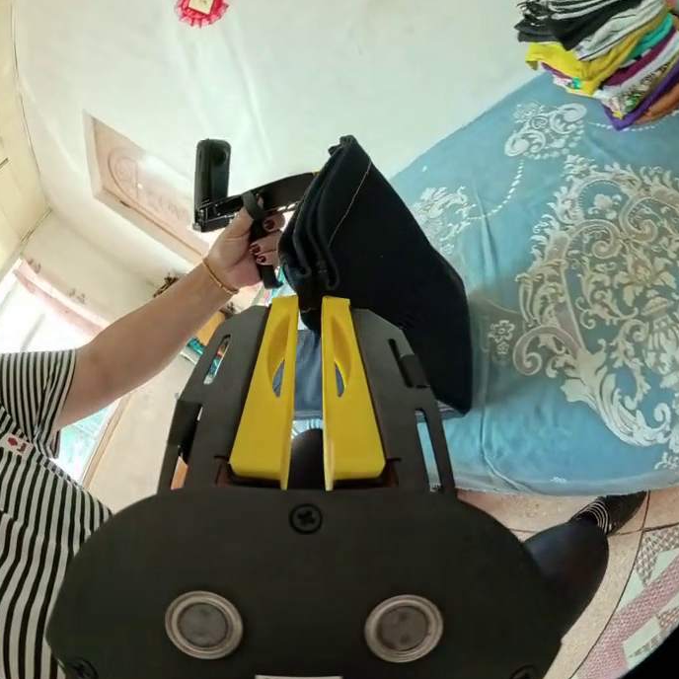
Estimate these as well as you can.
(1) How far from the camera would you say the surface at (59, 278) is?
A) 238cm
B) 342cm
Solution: A
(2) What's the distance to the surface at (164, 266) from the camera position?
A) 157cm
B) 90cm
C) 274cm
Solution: C
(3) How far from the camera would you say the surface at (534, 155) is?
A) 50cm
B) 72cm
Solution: A
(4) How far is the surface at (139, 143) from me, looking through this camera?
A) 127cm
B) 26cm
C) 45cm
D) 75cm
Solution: A
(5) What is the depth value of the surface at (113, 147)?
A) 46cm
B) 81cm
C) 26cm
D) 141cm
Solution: D
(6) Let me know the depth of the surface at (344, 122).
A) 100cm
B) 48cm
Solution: A
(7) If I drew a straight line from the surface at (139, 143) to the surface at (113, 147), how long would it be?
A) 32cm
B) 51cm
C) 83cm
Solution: B
